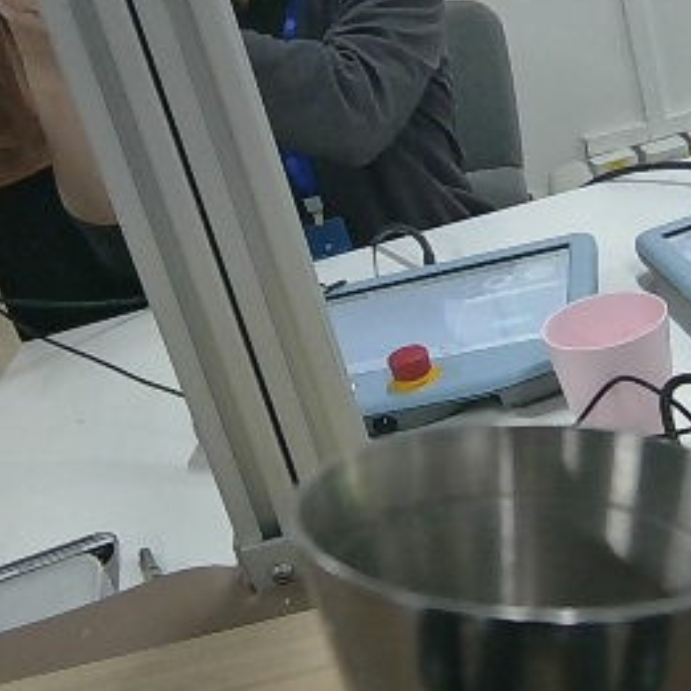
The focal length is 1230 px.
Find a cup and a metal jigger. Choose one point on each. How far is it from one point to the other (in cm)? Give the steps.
Cup: pixel (602, 337), depth: about 74.9 cm
Metal jigger: pixel (549, 583), depth: about 12.4 cm
Difference across the image: about 9.5 cm
Depth difference = 74.9 - 12.4 = 62.5 cm
Straight-line distance = sqrt(difference across the image^2 + depth difference^2) = sqrt(9.5^2 + 62.5^2) = 63.2 cm
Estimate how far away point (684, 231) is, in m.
0.96
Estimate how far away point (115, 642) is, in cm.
51.2
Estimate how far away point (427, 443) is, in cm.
12.2
